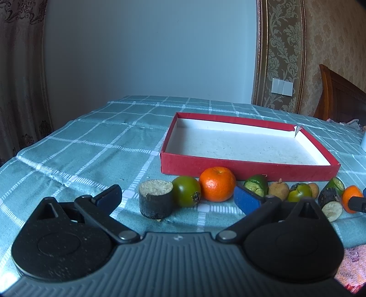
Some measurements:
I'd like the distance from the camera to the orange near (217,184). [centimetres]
17.6 centimetres.
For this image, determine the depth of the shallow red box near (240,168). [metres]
0.207 metres.
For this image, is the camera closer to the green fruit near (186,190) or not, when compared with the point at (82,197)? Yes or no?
No.
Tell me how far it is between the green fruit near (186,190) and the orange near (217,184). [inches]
1.4 inches.
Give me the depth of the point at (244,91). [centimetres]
89.9 centimetres.
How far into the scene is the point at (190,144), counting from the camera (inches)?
12.1 inches.
